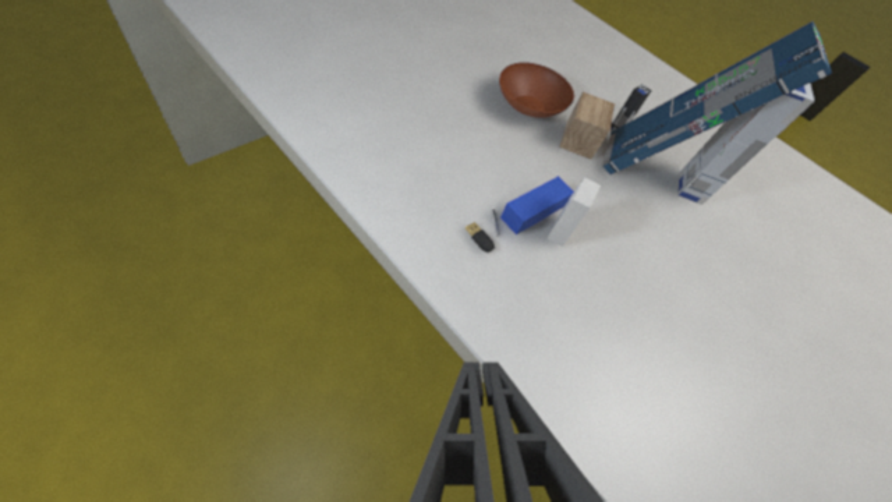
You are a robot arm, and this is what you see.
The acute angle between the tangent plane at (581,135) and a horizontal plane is 90°.
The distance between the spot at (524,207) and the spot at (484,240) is 5 cm.
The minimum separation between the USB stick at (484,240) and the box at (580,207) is 6 cm.
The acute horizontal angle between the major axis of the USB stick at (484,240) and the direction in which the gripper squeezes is 54°.
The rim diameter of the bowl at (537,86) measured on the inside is 9 cm.
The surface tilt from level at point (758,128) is 90°.
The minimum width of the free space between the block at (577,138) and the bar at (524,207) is 7 cm.
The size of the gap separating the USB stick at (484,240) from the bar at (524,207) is 3 cm.
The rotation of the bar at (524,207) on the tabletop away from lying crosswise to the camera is 37°.
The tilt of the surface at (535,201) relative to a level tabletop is 0°.
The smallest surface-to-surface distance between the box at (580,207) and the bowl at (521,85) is 13 cm.
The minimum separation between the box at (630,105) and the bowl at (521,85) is 6 cm.
